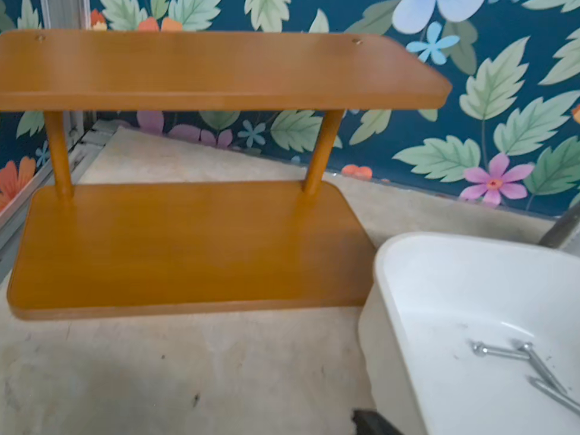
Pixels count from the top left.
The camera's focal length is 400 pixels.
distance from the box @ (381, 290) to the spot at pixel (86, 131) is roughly 37.4 centimetres
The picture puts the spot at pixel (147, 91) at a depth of 21.3 centimetres.
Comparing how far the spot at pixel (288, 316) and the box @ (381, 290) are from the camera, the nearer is the box @ (381, 290).
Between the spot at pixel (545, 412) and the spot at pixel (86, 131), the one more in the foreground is the spot at pixel (545, 412).
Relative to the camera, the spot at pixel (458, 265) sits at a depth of 32.5 centimetres.
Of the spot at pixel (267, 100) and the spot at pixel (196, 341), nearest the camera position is the spot at pixel (267, 100).
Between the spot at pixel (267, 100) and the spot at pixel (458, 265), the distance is 17.8 centimetres.
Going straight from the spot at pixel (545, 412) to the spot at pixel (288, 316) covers 16.5 centimetres.
